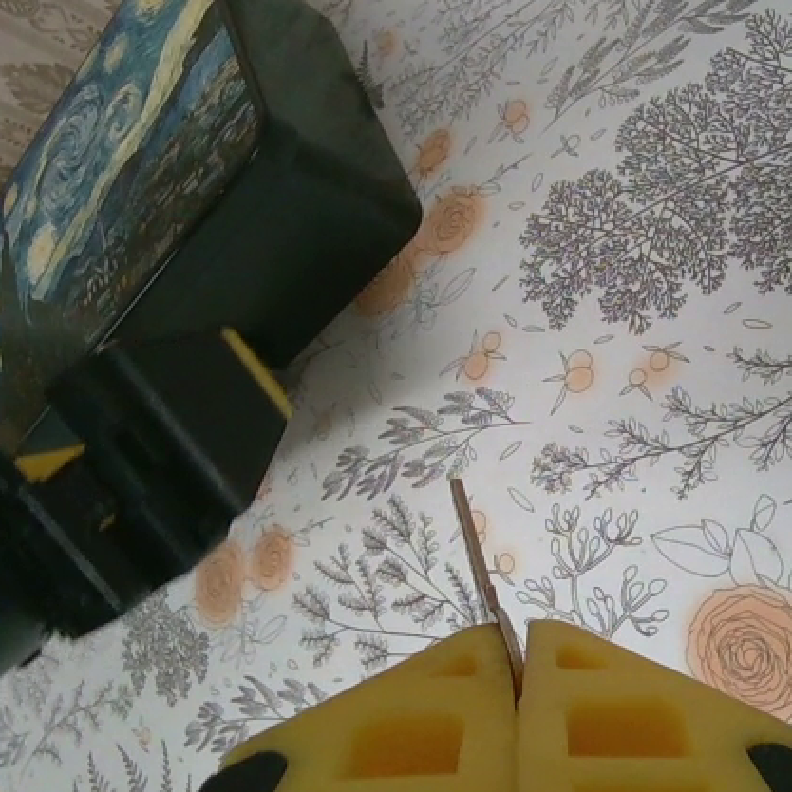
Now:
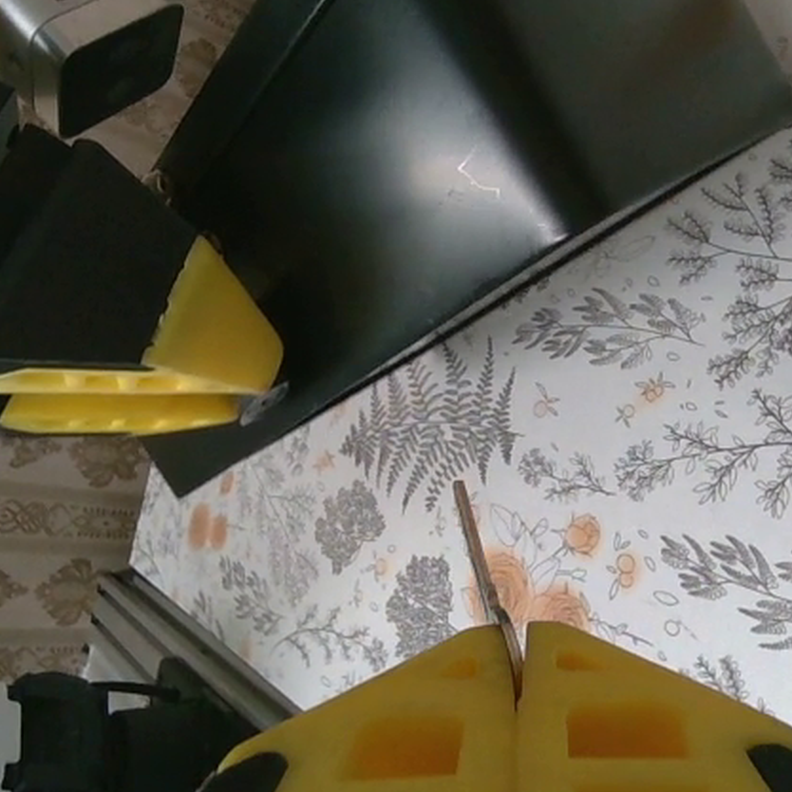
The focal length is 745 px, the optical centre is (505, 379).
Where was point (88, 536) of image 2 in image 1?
out of view
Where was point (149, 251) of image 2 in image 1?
moved
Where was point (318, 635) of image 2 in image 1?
out of view
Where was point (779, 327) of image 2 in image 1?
hidden
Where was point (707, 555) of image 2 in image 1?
out of view
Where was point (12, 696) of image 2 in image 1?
out of view
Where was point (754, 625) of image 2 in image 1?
out of view
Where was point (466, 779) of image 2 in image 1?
on the gripper
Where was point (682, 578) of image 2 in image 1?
out of view
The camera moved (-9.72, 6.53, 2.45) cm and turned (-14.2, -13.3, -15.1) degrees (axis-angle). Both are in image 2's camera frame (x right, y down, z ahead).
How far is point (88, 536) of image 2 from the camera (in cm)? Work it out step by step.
Same point in image 1: out of view, so can't triangulate
Depth ≈ 75.5 cm
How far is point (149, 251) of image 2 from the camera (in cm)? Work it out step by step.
Same point in image 1: it moved, so can't triangulate
Depth ≈ 17.0 cm
